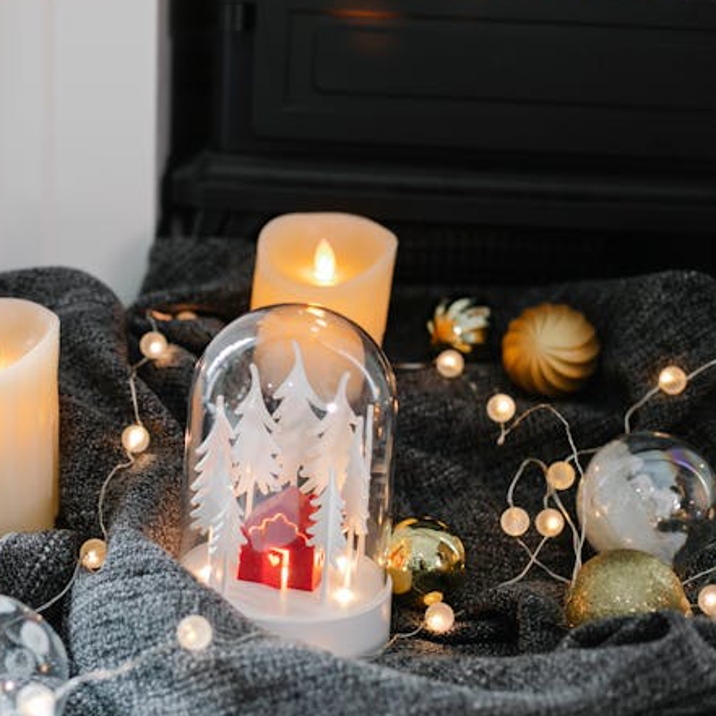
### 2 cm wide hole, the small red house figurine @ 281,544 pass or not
no

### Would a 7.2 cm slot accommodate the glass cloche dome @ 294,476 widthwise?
no

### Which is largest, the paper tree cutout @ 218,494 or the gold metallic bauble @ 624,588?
the paper tree cutout

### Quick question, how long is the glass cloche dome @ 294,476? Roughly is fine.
around 16 cm

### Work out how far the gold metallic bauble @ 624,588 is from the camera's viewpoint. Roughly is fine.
around 115 cm

